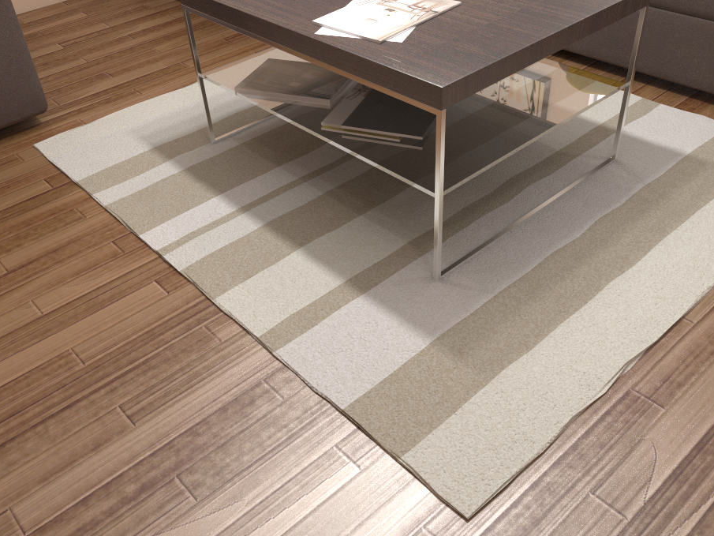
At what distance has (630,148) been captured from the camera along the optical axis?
234 centimetres

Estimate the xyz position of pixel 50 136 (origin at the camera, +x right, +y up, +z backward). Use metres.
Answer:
(-1.17, 0.50, -2.65)

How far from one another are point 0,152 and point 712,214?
242 cm

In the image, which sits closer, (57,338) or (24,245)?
(57,338)

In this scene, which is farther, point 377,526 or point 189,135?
point 189,135

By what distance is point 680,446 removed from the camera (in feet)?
4.72

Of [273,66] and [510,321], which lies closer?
[510,321]

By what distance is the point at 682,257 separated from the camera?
1886 millimetres

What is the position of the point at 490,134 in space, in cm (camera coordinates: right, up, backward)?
(37, 37, -193)

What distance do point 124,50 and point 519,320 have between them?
2451 millimetres

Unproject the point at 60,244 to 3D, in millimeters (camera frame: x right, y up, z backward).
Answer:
(-896, 72, -2099)

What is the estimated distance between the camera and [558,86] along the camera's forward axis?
2.13 meters

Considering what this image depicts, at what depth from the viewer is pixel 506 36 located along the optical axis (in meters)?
1.71

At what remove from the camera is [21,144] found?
103 inches

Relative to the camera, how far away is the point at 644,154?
90.6 inches

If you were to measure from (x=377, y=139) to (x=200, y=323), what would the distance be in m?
0.69

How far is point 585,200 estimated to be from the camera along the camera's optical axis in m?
2.12

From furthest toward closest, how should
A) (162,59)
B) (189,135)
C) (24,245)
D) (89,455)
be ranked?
(162,59), (189,135), (24,245), (89,455)

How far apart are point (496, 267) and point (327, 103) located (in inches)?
28.3

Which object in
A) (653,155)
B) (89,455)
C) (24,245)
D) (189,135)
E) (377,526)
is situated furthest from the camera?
(189,135)

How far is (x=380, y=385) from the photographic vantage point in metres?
1.59

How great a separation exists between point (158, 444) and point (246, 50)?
2177 millimetres

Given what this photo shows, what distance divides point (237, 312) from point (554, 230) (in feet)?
3.03
